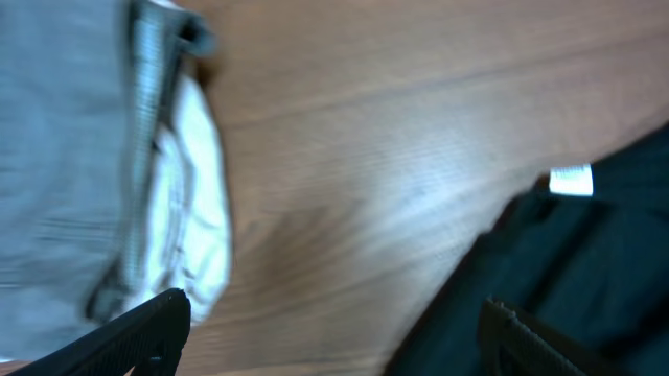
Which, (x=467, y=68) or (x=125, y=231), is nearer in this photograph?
(x=125, y=231)

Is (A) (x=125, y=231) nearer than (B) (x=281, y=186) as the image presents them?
Yes

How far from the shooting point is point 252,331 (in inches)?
11.26

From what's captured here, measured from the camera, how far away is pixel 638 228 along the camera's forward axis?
249mm

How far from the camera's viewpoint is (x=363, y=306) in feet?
0.92

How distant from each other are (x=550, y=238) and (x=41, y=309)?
0.33 metres

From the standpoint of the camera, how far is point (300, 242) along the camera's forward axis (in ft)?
0.95

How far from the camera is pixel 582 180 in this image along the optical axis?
253mm

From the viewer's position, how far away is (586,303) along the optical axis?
0.25 meters

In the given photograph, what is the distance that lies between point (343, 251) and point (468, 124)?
5.93 inches

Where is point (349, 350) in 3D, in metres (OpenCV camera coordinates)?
(0.011, 0.132, 0.277)

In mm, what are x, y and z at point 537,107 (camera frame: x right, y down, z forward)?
(169, -69, 283)

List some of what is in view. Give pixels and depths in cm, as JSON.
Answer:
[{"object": "black T-shirt", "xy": [564, 240], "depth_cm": 25.0}, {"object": "grey garment", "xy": [63, 146], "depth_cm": 21.5}]

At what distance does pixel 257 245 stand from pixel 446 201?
0.17 meters

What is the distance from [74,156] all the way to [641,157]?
40.7cm

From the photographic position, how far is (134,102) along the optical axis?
0.696 ft

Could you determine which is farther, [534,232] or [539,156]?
[539,156]

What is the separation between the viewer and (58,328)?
0.605 feet
